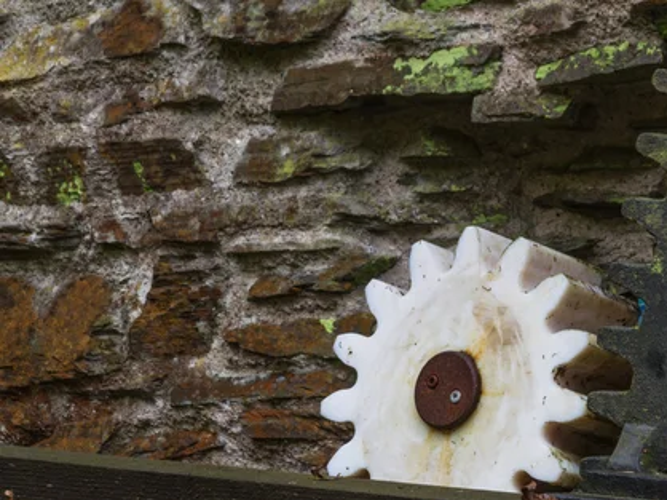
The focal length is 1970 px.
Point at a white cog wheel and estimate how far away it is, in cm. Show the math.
Position in the image: (481, 368)
Opposite edges: (327, 467), (618, 301)
Apparent size = sqrt((618 - 327)**2 + (467 - 301)**2) = 335 px
Real size ~ 45.4 cm
Distance = focal length * real size / apparent size = 1970 * 45.4 / 335 = 267.0 cm
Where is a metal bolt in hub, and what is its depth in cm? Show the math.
Position in the image: (447, 390)
Opposite edges: (433, 427), (461, 352)
Apparent size = sqrt((461 - 433)**2 + (427 - 352)**2) = 80 px
Real size ~ 10.9 cm
Distance = focal length * real size / apparent size = 1970 * 10.9 / 80 = 268.4 cm
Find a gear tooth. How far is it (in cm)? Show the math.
Position in the image: (543, 265)
Opposite edges: (501, 257), (600, 275)
Apparent size = sqrt((600 - 501)**2 + (275 - 257)**2) = 101 px
Real size ~ 13.8 cm
Distance = focal length * real size / apparent size = 1970 * 13.8 / 101 = 269.2 cm
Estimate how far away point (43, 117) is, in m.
3.417
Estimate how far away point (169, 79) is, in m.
3.276
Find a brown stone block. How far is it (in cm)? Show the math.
Position in the image: (390, 79)
Opposite edges: (275, 95), (500, 64)
Apparent size = sqrt((500 - 275)**2 + (95 - 64)**2) = 227 px
Real size ~ 35.1 cm
Distance = focal length * real size / apparent size = 1970 * 35.1 / 227 = 304.6 cm
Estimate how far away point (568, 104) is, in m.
2.921
